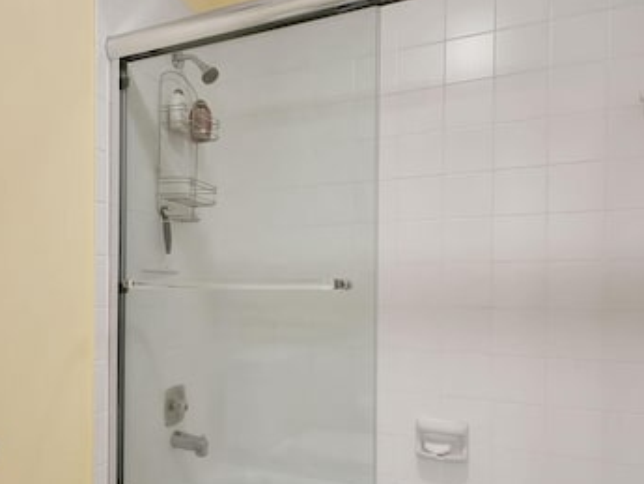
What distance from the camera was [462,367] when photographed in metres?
1.95

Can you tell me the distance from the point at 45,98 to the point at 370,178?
2.78ft

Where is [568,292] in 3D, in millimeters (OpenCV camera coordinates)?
(778, 173, 1883)

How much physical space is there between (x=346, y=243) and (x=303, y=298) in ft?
0.62

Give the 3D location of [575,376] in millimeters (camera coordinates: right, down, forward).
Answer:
(797, 442, 1853)

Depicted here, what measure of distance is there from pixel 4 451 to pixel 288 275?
825mm

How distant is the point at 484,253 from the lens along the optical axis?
1.96m

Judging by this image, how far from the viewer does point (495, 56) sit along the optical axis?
199cm

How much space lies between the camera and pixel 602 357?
1839 millimetres

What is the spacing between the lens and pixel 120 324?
1.48 m

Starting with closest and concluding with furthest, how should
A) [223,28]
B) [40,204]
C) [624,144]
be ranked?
[40,204] → [223,28] → [624,144]

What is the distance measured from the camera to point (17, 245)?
113 centimetres

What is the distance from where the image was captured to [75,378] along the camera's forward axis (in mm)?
1311

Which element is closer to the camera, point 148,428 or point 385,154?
point 148,428

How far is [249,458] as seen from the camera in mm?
1476

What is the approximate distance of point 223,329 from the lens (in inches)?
59.9

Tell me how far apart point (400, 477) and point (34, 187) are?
1597mm

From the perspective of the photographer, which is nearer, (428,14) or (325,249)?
(325,249)

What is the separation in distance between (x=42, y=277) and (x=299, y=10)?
0.94m

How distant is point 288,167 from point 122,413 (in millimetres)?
872

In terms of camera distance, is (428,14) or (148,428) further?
(428,14)

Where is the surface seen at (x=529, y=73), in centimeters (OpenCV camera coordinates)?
(67, -55, 196)

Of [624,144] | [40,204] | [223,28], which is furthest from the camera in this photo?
[624,144]
